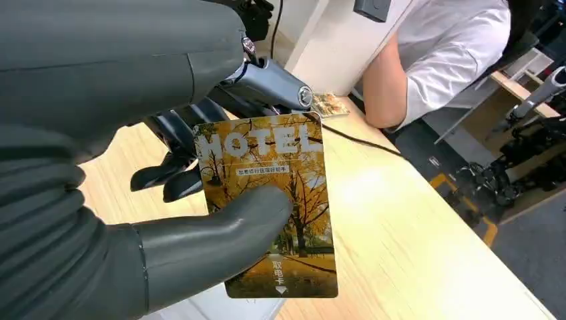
Measured from the camera, pixel (388, 63) is 56 cm away.
From where the picture was taken, pixel (398, 78) is about 55 cm away.
From the lens, pixel (429, 99) is about 54 cm away.
Along the camera's viewing axis, pixel (386, 83) is 55 cm out.
Along the camera's viewing axis, pixel (408, 108) is 55 cm out.
The depth at pixel (382, 61) is 56 cm.
In camera coordinates, pixel (436, 88) has a depth of 55 cm.
